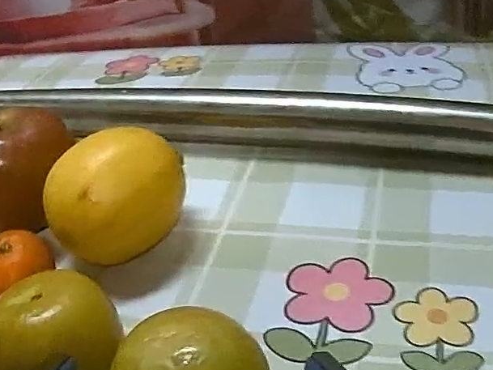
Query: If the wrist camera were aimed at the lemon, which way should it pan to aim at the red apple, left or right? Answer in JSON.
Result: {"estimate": "left"}
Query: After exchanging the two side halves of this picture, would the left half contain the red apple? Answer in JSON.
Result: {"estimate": "no"}
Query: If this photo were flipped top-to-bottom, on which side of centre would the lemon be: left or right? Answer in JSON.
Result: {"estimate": "left"}
